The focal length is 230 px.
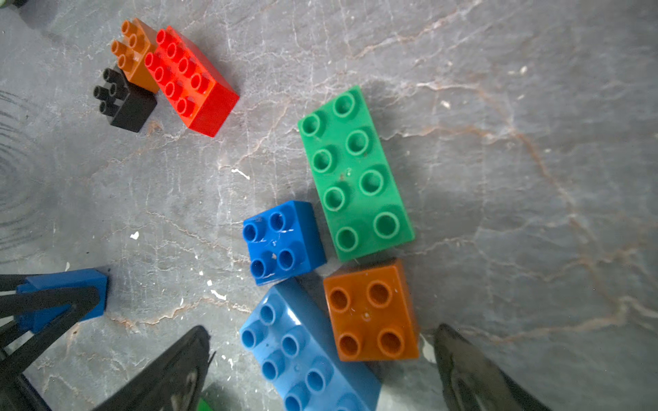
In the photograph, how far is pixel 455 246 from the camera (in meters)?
0.097

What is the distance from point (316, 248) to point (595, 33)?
0.429ft

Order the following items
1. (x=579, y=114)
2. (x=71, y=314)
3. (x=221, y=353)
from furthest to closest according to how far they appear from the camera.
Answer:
(x=71, y=314)
(x=221, y=353)
(x=579, y=114)

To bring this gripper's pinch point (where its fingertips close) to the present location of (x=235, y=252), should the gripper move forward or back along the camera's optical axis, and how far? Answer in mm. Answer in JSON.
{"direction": "forward", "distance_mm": 49}

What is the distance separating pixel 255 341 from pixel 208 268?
6.8cm

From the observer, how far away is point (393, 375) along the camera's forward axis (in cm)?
10.4

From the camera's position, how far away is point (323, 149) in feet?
0.320

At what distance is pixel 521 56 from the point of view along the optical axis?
0.296 ft

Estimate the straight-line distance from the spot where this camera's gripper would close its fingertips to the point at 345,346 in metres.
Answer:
0.010

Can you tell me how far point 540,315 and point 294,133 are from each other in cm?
13.1

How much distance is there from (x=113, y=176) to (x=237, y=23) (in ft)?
0.541

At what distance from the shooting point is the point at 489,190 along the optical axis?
3.64 inches

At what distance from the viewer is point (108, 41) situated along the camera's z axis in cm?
21.7

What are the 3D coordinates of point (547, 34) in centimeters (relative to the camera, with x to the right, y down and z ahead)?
(8.6, -6.1, 8.7)

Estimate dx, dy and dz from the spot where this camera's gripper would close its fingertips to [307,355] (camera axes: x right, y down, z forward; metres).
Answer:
(-0.007, 0.011, 0.006)

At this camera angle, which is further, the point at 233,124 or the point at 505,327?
the point at 233,124

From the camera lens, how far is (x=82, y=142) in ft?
0.751

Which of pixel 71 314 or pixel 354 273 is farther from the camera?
pixel 71 314

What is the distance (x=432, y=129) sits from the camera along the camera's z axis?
102 mm

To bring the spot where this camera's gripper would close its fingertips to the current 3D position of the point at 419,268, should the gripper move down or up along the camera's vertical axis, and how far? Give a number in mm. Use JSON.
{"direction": "up", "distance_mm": 24}

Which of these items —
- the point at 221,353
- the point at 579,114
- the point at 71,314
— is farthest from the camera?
the point at 71,314

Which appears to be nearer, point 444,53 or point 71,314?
point 444,53

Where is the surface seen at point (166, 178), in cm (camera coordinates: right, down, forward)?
(-11.8, -1.8, 17.4)

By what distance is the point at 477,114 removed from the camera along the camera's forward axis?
0.313 ft

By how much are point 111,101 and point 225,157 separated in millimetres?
111

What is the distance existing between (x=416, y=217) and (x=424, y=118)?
4.2 centimetres

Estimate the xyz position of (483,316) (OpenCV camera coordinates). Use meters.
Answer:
(0.064, 0.042, 0.092)
